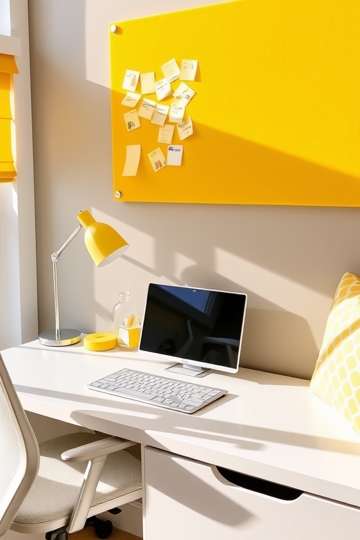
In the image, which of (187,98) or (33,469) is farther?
(187,98)

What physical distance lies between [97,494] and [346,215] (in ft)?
3.44

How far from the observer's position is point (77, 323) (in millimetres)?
2606

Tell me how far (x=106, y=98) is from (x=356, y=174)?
100 cm

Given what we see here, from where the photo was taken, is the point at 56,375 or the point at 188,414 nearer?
the point at 188,414

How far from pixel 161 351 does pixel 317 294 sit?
55 centimetres

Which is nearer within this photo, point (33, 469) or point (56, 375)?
point (33, 469)

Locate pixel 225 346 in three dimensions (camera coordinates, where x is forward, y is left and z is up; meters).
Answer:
(2.07, -0.14, -0.24)

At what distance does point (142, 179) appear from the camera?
7.53 feet

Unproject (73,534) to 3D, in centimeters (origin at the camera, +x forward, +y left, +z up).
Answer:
(261, 41, -101)

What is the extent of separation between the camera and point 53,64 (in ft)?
8.24

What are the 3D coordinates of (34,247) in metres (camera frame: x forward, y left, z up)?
(2.65, 0.59, 0.09)

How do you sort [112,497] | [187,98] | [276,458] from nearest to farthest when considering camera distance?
[276,458], [112,497], [187,98]

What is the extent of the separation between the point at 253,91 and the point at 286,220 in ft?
1.37

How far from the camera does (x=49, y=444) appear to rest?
2.11 metres

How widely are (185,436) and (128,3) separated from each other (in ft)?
4.98

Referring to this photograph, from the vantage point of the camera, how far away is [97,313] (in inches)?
99.7

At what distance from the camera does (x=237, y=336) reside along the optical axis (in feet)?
6.72

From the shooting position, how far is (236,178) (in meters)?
2.08

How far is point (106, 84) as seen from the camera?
7.77 feet

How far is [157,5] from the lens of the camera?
7.22ft

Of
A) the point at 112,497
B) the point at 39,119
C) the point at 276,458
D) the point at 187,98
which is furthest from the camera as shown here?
the point at 39,119

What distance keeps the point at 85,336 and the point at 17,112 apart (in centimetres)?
93
